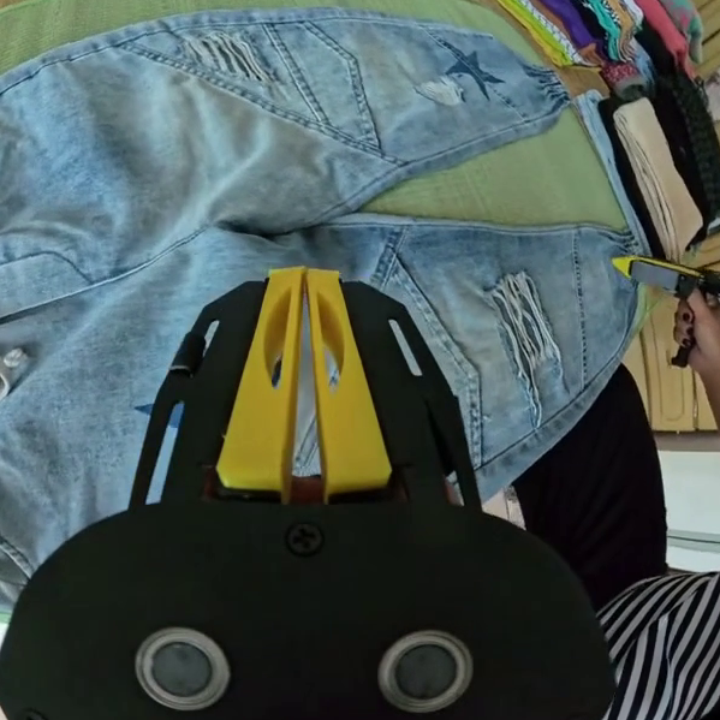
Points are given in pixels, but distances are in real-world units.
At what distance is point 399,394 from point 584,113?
0.829 meters

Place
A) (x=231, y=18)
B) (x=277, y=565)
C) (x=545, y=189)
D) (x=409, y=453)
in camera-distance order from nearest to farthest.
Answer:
(x=277, y=565), (x=409, y=453), (x=231, y=18), (x=545, y=189)

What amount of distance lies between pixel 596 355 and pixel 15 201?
70.9 cm

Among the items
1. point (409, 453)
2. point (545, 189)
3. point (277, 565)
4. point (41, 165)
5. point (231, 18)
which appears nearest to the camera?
point (277, 565)

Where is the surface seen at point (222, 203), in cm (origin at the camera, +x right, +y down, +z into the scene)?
(-10.5, -11.9, 22.6)

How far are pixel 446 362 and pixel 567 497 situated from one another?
31.2 cm

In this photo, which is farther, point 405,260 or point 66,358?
point 405,260

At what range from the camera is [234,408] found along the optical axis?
2.96 inches

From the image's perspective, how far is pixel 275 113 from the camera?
262 millimetres

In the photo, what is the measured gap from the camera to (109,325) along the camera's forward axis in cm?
19.8

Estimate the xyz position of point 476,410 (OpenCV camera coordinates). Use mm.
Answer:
(119, 54, 342)

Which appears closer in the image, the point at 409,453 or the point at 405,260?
the point at 409,453

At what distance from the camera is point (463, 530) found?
0.058 m

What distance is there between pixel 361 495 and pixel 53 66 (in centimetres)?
44.5

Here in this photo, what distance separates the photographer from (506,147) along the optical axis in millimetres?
400

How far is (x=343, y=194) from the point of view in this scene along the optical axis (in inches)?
11.23

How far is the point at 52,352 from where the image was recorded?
0.188 m

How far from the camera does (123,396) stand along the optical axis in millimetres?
208

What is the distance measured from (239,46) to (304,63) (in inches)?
3.08

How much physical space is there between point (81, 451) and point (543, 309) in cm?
49.6

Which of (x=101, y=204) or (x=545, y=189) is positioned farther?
(x=545, y=189)

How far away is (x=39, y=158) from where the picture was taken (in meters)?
0.170

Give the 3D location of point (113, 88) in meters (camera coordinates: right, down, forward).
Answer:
(-0.231, -0.250, 0.191)
